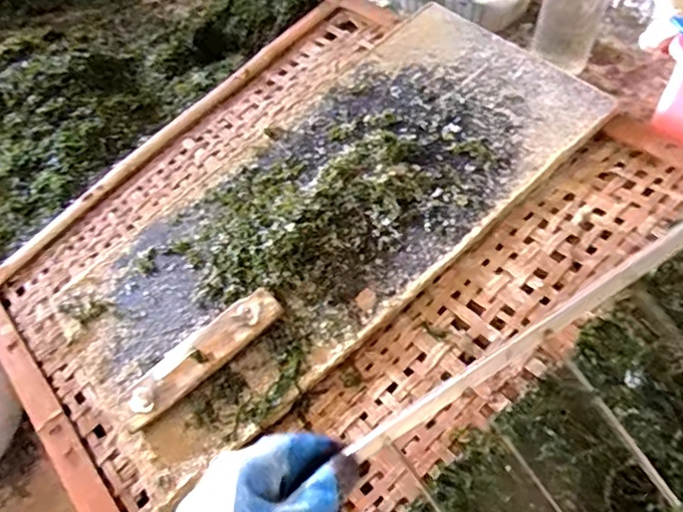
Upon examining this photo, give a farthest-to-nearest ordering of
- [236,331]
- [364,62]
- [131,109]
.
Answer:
[131,109] > [364,62] > [236,331]

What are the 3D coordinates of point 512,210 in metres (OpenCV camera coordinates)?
(0.207, -0.056, 0.692)

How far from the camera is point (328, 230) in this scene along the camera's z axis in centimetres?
71.2

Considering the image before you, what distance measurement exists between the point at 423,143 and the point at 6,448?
1414mm

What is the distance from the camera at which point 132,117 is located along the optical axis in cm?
111.4

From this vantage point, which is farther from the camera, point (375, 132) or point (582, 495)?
point (375, 132)

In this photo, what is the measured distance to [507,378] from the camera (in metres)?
0.598

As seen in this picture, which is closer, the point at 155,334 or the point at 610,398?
the point at 610,398

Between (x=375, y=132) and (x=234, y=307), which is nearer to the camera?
(x=234, y=307)

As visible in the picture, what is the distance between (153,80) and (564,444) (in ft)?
3.586

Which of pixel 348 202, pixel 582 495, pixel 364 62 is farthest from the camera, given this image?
pixel 364 62

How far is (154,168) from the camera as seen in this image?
35.02 inches

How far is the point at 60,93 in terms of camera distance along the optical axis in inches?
44.18

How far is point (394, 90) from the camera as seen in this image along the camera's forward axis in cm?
81.8

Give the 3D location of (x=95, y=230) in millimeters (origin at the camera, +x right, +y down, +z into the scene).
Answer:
(-382, -40, 858)

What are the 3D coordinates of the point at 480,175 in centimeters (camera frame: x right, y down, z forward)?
(17.4, -10.3, 71.5)

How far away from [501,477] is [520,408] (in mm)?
67

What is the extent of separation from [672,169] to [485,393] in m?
0.364

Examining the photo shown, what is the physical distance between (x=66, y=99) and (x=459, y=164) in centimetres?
83.7

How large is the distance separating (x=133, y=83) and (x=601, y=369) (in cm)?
109.0

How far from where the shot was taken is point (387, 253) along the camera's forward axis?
0.689 m

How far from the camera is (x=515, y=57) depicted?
794mm

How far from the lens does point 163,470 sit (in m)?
0.618
